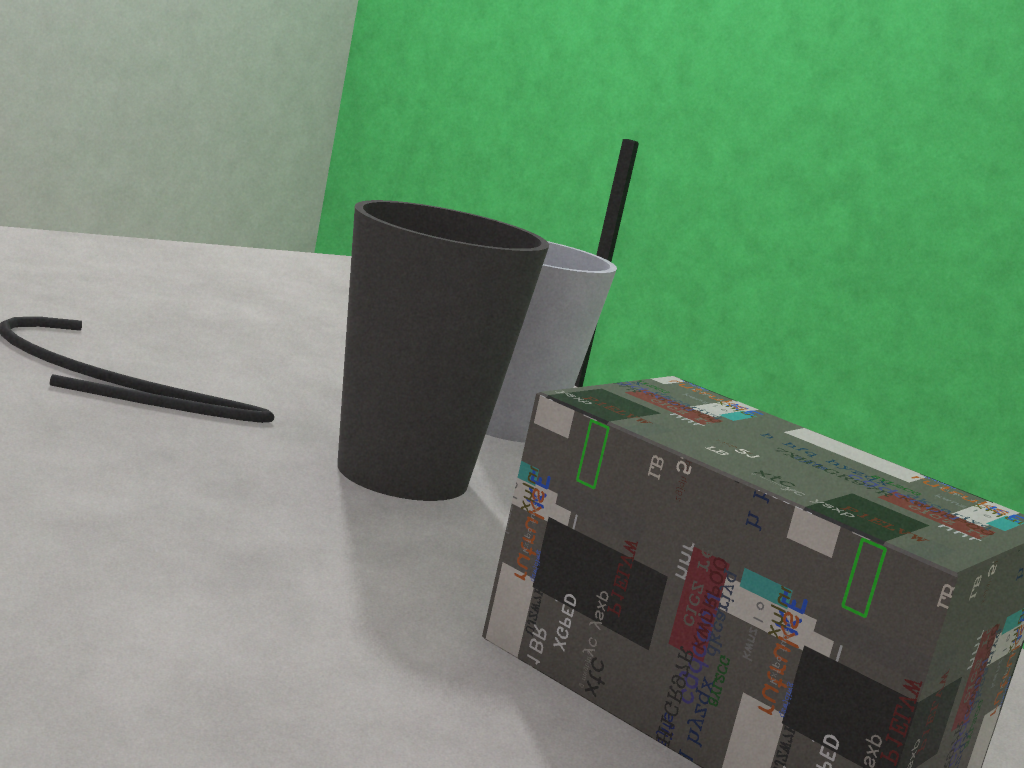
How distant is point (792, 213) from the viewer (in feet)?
10.124

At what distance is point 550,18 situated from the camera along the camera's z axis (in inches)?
137.22

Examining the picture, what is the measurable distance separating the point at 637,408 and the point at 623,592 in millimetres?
55

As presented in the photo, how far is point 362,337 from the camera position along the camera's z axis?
0.507 metres

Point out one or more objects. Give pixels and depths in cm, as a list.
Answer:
- cup [428,342]: 49.6 cm

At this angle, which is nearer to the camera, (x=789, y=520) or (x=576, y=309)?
(x=789, y=520)

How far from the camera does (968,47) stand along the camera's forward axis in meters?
2.805

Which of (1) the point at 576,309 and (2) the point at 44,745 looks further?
(1) the point at 576,309

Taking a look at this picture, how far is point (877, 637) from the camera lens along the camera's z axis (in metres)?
0.336

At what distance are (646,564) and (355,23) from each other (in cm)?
374.5

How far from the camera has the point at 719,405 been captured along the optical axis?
42.8 cm

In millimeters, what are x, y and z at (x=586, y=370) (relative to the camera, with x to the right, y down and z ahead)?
(187, -34, 3487)

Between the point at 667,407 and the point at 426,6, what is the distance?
11.510ft

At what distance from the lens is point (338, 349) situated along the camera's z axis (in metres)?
0.702

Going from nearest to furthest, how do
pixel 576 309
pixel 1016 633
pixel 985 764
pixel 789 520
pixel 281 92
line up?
pixel 789 520, pixel 1016 633, pixel 985 764, pixel 576 309, pixel 281 92

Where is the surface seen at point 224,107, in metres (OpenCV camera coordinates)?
(-0.766, -0.737, 3.700)

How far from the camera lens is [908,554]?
33.0cm

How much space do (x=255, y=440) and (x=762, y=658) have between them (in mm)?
256
